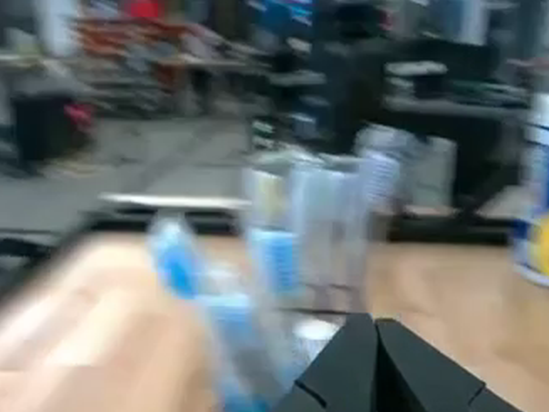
Question: Estimate the distance from the camera to point (536, 251). [centimeters]
Answer: 68.7 centimeters

Question: Between point (517, 116) and point (193, 342), which is nearer the lens?
Answer: point (193, 342)

Question: Let me know the depth of point (464, 211). [centimeters]
Answer: 85.3 centimeters

Question: What's the distance between point (73, 303) and point (193, 342)? [centimeters]
Answer: 17.2 centimeters

Question: Need to know the nearer one: point (405, 335) or point (73, 303).
Answer: point (405, 335)

Question: depth from camera for point (195, 382)
[centimeters]
Answer: 50.1 centimeters

